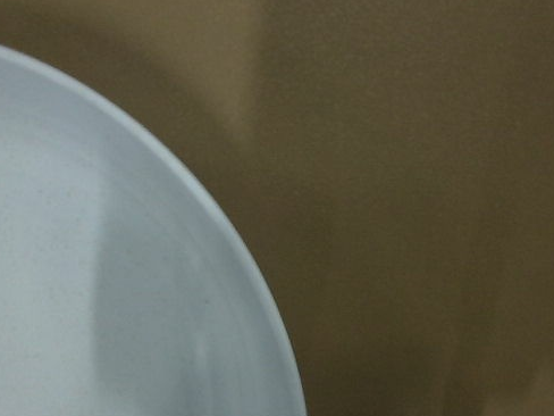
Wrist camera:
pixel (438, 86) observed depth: 15.1 centimeters.
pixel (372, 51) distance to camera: 15.1 centimeters.
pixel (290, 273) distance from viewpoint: 16.1 centimeters.
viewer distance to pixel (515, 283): 15.6 centimeters.
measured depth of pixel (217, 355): 15.4 centimeters.
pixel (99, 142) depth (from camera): 14.3 centimeters.
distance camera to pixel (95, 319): 16.3 centimeters.
